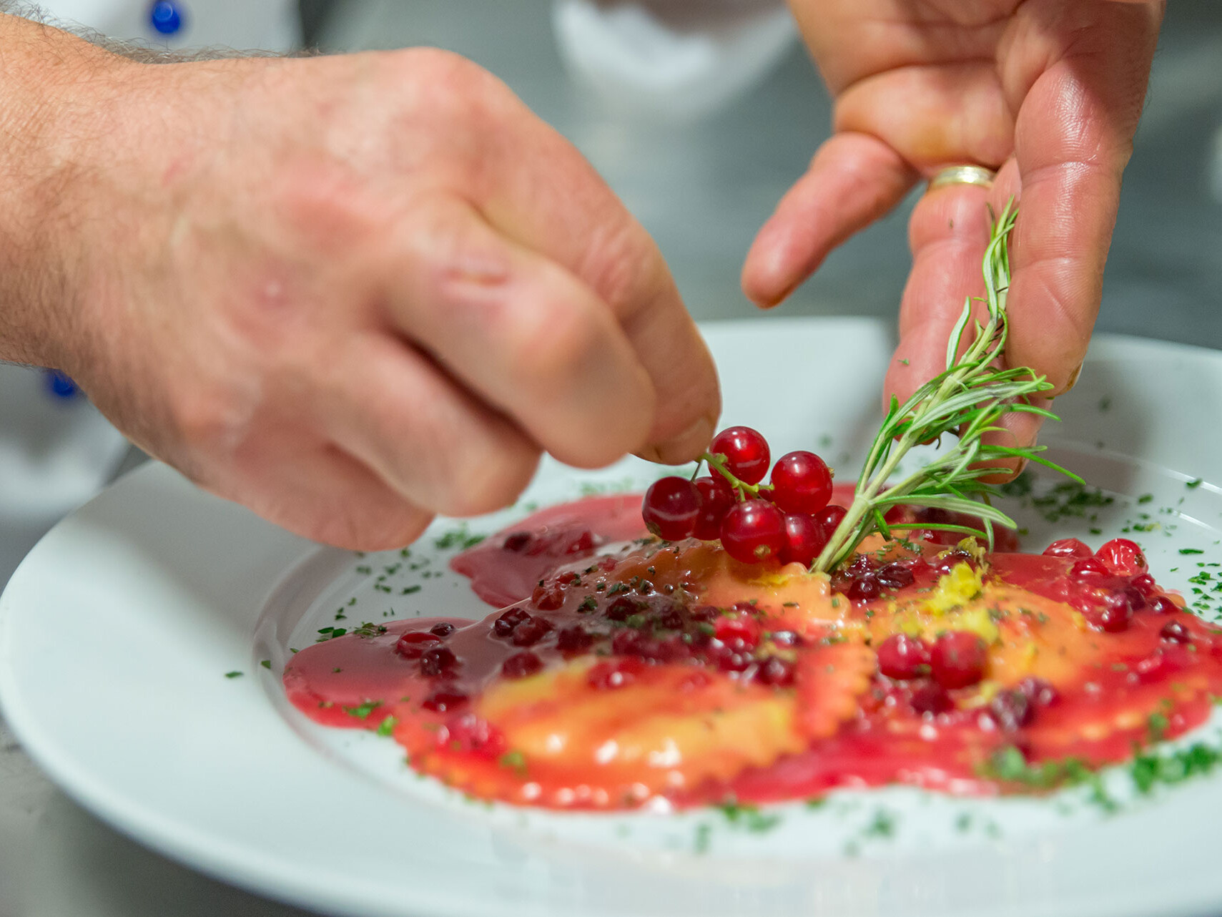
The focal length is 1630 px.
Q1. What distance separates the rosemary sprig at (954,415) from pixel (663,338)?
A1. 0.084 m

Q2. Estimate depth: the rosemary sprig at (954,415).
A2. 0.375 m

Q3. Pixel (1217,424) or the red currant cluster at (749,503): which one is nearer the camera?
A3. the red currant cluster at (749,503)

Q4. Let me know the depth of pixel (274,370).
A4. 0.307 m

